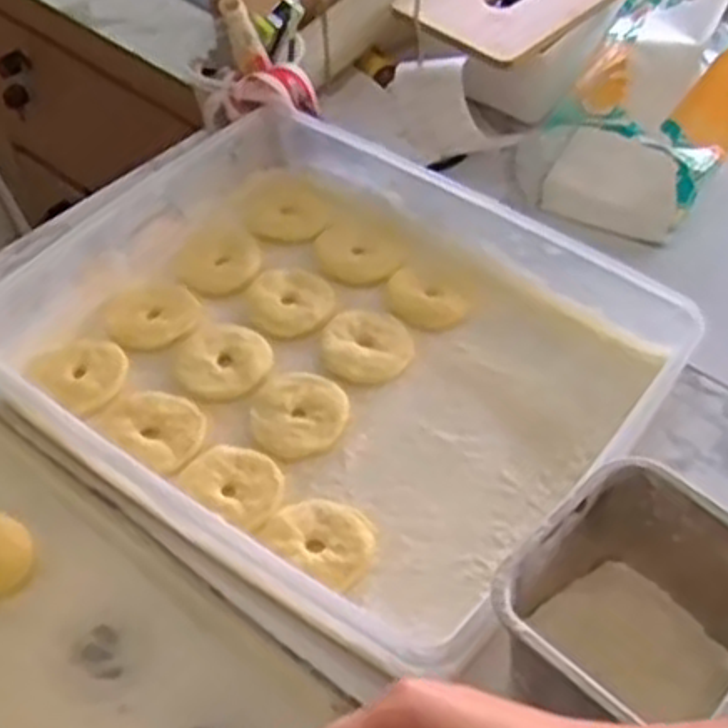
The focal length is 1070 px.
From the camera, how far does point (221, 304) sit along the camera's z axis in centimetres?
71.2

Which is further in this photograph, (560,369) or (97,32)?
(97,32)

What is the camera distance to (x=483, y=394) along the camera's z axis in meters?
0.660

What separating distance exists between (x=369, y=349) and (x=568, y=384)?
0.419 ft

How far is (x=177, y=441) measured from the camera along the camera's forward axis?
64.3 centimetres

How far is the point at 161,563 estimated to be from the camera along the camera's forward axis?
0.603 m

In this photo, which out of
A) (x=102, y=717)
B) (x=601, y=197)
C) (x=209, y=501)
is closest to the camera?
(x=102, y=717)

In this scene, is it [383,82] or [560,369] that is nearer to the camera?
[560,369]

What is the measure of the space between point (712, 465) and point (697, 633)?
0.117m

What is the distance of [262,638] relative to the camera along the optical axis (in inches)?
21.96

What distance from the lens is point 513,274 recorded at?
27.91 inches

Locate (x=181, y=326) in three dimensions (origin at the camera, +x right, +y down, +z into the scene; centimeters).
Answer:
(-11.6, -2.5, 70.4)

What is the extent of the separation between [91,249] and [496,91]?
0.331 meters

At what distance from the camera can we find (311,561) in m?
0.586

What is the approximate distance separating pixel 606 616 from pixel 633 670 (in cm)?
3.0

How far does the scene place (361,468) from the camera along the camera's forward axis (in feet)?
2.066

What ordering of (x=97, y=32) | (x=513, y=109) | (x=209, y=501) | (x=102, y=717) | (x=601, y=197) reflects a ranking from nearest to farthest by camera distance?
(x=102, y=717) → (x=209, y=501) → (x=601, y=197) → (x=513, y=109) → (x=97, y=32)

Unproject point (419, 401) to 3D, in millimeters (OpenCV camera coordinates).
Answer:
(35, 23, 657)

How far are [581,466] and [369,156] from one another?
26.8 cm

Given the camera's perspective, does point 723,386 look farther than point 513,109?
No

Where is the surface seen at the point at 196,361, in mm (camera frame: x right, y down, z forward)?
(-104, -2, 686)

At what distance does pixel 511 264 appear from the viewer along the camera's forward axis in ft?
2.320

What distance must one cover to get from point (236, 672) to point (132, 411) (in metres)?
0.182
